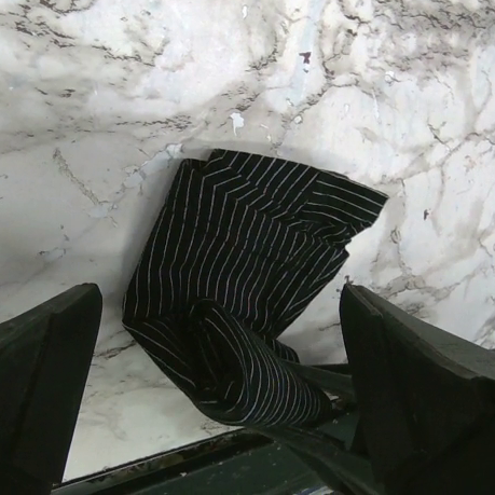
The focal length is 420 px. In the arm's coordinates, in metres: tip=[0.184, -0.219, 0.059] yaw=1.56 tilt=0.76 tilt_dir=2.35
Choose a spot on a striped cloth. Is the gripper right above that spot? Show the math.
Striped cloth: at (252, 231)
Where the gripper would land: (166, 255)
Offset right in the picture ≈ 0.043 m
Offset up in the picture ≈ 0.003 m
Picture right, in the arm's axes = (cos(yaw), sin(yaw)) = (cos(1.56), sin(1.56)) = (0.011, 1.000)
Picture up, in the arm's axes = (-sin(yaw), cos(yaw)) = (-1.000, 0.011)
Move = offset right × picture right + offset up × picture up = 0.043 × (0.011, 1.000) + 0.003 × (-1.000, 0.011) = (-0.003, 0.043) m
Target = tip + move = (0.184, -0.219) + (-0.003, 0.043) = (0.181, -0.176) m
Length of the move = √((-0.003)² + 0.043²) = 0.043 m
Lined up (within 0.02 m)? 0.043 ≥ 0.02, so no
